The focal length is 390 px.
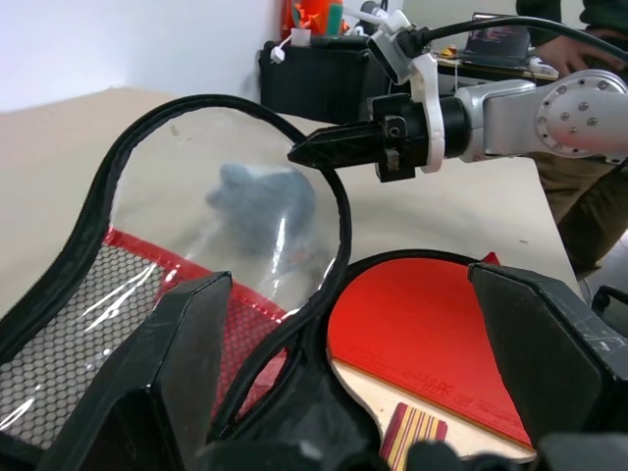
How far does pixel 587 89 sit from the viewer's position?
0.253m

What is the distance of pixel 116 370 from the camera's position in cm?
6.1

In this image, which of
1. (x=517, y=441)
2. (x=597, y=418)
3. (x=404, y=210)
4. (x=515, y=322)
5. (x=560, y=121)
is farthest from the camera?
(x=404, y=210)

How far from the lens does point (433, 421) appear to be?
7.56 inches

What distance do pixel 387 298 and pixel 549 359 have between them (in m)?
0.191

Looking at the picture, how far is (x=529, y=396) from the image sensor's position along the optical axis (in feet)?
0.249

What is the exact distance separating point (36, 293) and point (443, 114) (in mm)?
269

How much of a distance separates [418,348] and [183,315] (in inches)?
7.35

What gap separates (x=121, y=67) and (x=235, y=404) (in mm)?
787

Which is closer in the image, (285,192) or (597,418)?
(597,418)

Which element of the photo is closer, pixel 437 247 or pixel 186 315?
pixel 186 315

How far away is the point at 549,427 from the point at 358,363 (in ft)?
0.494

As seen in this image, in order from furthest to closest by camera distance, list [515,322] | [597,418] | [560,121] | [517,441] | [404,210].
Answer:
[404,210] → [560,121] → [517,441] → [515,322] → [597,418]

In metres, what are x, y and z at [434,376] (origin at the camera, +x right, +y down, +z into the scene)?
(0.067, 0.077, 0.213)

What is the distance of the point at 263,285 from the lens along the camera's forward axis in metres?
0.265

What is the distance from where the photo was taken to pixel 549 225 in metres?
0.403

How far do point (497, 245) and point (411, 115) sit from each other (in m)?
0.160

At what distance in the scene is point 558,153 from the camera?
27.9 centimetres

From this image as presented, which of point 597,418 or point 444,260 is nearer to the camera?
point 597,418

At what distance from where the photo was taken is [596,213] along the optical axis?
0.940 meters

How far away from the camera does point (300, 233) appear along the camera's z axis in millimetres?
297

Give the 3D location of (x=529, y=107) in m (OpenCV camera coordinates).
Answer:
(0.154, -0.094, 0.273)

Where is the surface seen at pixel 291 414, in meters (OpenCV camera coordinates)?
(-0.011, 0.088, 0.191)
